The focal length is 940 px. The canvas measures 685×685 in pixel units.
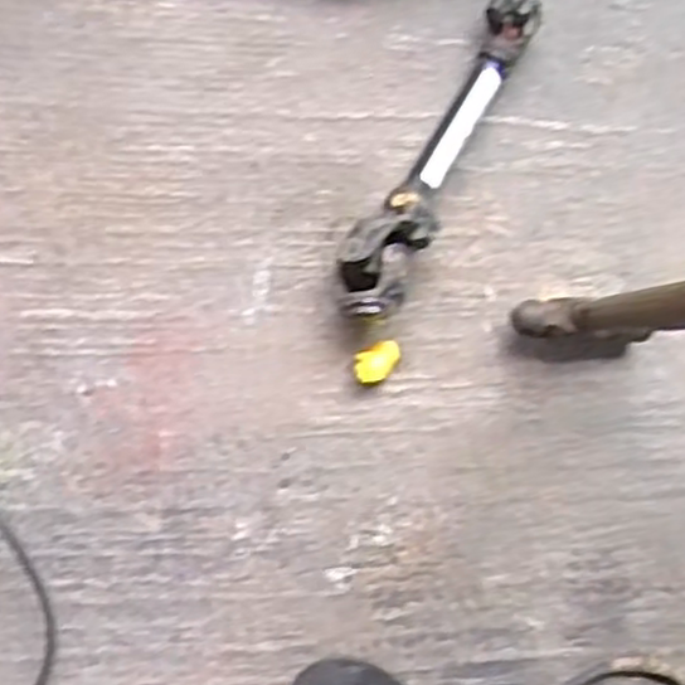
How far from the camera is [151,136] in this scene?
54.5 centimetres

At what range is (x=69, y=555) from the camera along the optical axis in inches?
20.25

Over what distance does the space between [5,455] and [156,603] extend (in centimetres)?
11.8

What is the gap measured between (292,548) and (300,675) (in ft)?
0.234

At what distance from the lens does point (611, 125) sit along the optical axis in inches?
23.89

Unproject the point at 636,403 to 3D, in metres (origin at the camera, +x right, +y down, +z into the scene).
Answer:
(0.182, 0.038, 0.594)

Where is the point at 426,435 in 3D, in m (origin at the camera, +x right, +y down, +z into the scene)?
(0.050, 0.056, 0.566)

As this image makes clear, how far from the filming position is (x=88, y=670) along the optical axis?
20.15 inches

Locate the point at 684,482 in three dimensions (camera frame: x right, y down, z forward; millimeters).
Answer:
(214, 88, 599)

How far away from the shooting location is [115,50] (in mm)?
543

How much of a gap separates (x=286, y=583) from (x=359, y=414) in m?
0.107

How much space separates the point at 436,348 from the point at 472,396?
36mm

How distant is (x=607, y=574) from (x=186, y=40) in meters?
0.409

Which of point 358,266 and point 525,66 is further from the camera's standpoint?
point 525,66

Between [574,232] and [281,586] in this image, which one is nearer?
[281,586]

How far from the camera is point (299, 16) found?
567 millimetres

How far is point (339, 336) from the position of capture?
0.560 meters

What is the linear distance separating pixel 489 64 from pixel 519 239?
0.106m

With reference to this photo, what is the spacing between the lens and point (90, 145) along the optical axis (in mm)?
537

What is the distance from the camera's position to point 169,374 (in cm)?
53.7
